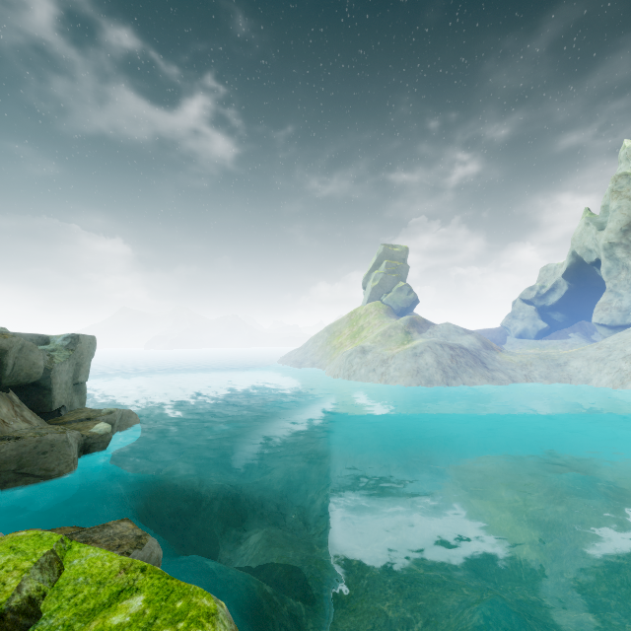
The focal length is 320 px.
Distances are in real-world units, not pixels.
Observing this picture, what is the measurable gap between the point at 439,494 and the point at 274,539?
36.0 ft

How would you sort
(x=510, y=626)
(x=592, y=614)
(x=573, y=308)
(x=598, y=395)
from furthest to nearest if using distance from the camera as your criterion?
(x=573, y=308)
(x=598, y=395)
(x=592, y=614)
(x=510, y=626)

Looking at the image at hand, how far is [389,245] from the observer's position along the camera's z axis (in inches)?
2744

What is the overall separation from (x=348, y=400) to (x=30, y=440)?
91.0ft

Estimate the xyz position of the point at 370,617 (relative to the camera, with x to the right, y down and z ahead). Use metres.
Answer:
(2.19, 12.11, 12.65)

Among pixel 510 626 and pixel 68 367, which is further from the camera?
pixel 68 367

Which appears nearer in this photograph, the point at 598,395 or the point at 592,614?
the point at 592,614

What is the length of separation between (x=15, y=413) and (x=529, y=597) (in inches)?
929

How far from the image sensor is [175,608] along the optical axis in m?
2.19

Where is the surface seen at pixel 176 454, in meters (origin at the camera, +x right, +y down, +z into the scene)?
(-16.57, 16.57, 37.75)

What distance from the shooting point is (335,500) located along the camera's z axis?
22.7m

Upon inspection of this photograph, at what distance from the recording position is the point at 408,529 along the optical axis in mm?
19531

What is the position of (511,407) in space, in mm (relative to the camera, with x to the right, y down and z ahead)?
(16884, 7953, 27219)

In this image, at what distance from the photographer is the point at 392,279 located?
65.6 meters

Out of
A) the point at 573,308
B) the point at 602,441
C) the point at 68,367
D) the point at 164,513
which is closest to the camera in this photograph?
the point at 68,367

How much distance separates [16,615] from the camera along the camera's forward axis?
2.09m

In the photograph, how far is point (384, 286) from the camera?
215 feet

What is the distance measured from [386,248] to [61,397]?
62.3m

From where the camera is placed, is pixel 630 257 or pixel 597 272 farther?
pixel 597 272

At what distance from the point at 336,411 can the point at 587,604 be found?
2230 cm

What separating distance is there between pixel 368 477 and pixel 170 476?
46.5 feet

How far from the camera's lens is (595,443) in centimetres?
2284

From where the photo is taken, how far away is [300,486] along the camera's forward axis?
25172 millimetres
